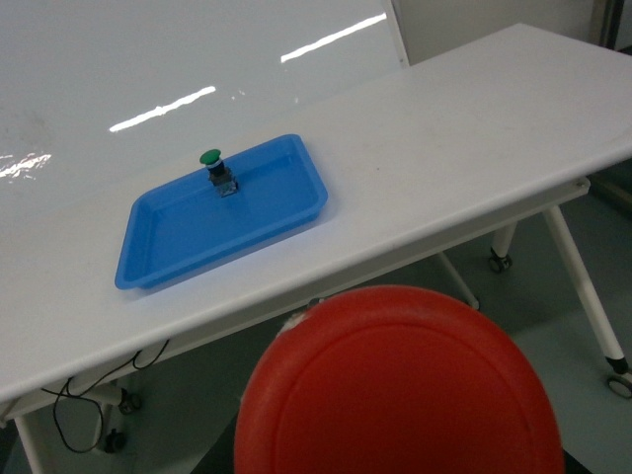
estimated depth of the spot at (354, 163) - 645 millimetres.
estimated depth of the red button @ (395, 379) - 73 millimetres.
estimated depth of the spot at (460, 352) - 74 millimetres.
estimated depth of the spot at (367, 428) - 71 millimetres.
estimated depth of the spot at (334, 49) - 841 millimetres.
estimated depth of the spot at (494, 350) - 74 millimetres.
